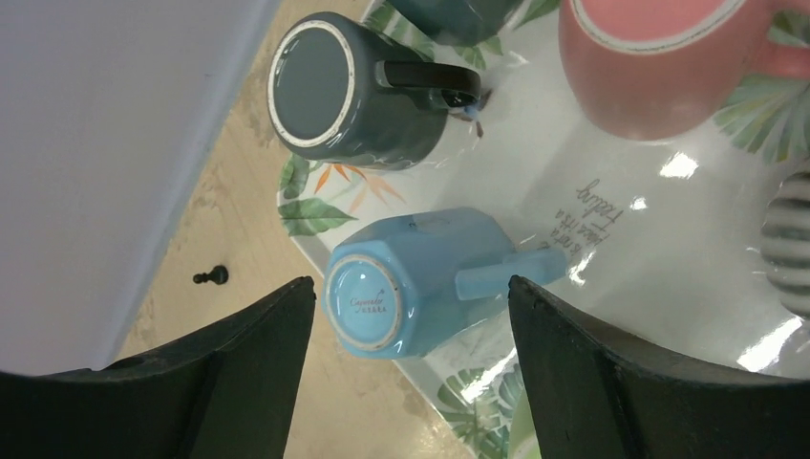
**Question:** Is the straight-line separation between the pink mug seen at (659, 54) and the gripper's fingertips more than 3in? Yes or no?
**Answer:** yes

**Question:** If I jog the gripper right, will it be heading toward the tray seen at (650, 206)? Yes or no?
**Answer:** yes

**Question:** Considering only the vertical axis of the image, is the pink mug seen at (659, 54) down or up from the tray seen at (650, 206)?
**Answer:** up

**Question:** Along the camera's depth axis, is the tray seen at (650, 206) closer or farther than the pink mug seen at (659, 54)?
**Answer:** farther

